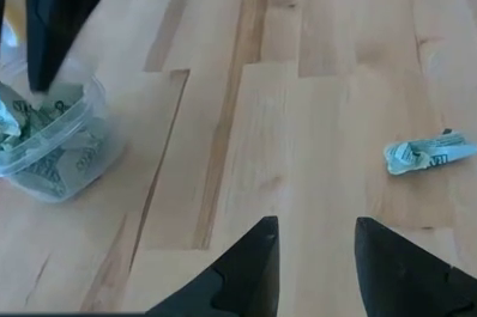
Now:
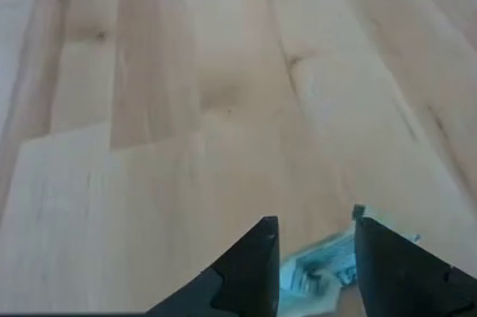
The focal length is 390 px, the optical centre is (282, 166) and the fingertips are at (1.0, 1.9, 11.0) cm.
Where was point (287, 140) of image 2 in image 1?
[409, 89]
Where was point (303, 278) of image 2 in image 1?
[410, 152]
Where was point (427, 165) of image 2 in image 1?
out of view
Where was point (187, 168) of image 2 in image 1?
[345, 96]
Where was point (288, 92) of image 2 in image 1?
[414, 61]
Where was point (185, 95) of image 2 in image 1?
[346, 52]
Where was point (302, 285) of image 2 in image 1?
[409, 156]
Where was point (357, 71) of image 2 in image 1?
[466, 55]
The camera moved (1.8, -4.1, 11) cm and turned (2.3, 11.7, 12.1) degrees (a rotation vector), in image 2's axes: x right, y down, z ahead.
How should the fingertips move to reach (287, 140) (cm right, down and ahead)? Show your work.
Same point in image 1: (409, 89)
Lens distortion: small
With the camera's turn undone = (409, 89) rotated by (-2.3, -11.7, -12.1) degrees = (309, 92)
Parallax in y = 92 - 140 = -48 px
Pixels from centre = 92 - 166 = -74 px
Depth = (focal length * move down - pixels from centre * move ahead) / parallax = (390 * (-4.1) - (-74) * 11) / (-48) = (-1599 - (-814)) / (-48) = -785 / (-48) = 16.4 cm
Right of the camera = (x - centre x) * depth / focal length = (287 - 282) * 16.4 / 390 = 0.2 cm
Down from the camera = (y - centre y) * depth / focal length = (140 - 166) * 16.4 / 390 = -1.1 cm
Offset = (right, down, depth) - fingertips = (0.2, -1.1, 16.4) - (1.0, 1.9, 11.0) = (-0.8, -3.0, 5.4) cm
Is that point where the fingertips would close? no
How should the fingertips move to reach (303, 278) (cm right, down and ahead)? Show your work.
Same point in image 1: (410, 152)
Lens distortion: small
With the camera's turn undone = (410, 152) rotated by (-2.3, -11.7, -12.1) degrees = (323, 151)
Parallax in y = 151 - 278 = -127 px
Pixels from centre = 151 - 166 = -15 px
Depth = (focal length * move down - pixels from centre * move ahead) / parallax = (390 * (-4.1) - (-15) * 11) / (-127) = (-1599 - (-165)) / (-127) = -1434 / (-127) = 11.3 cm
Right of the camera = (x - centre x) * depth / focal length = (303 - 282) * 11.3 / 390 = 0.6 cm
Down from the camera = (y - centre y) * depth / focal length = (278 - 166) * 11.3 / 390 = 3.2 cm
Offset = (right, down, depth) - fingertips = (0.6, 3.2, 11.3) - (1.0, 1.9, 11.0) = (-0.4, 1.3, 0.3) cm
Is that point where the fingertips would close? maybe
